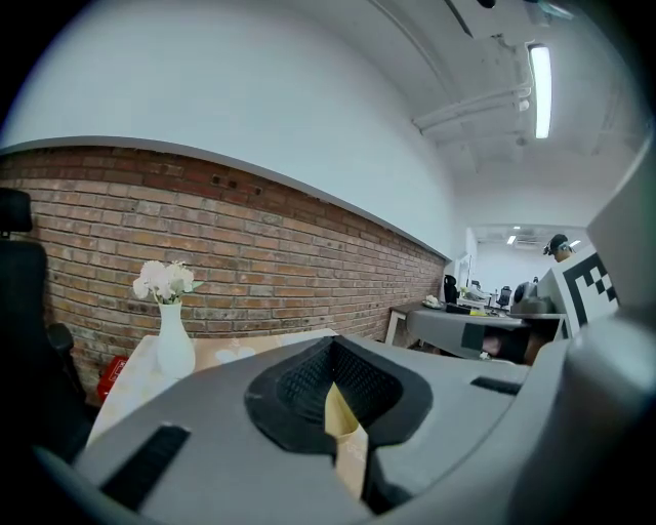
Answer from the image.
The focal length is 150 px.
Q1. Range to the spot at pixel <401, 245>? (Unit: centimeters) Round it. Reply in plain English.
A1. The distance between the lens and the spot at pixel <401, 245> is 146 centimeters.

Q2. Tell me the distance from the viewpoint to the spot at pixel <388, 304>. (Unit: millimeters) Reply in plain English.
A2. In camera coordinates, the spot at pixel <388, 304> has a depth of 1406 millimeters.

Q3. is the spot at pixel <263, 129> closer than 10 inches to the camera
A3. No

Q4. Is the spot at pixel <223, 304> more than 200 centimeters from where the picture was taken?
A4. No

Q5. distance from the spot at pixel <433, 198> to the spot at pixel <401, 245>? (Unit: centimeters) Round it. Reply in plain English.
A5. The direct distance between the spot at pixel <433, 198> and the spot at pixel <401, 245> works out to 81 centimeters.

